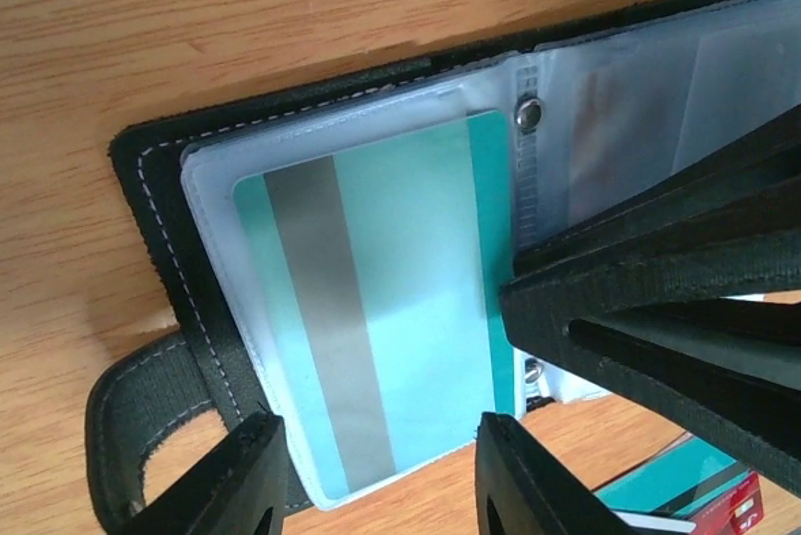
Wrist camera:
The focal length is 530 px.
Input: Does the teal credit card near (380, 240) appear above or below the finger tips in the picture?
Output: above
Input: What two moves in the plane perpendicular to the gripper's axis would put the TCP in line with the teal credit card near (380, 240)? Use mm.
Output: 1 to the left, 29 up
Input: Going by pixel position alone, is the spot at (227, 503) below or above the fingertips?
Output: below
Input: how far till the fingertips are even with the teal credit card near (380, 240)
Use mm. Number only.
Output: 24
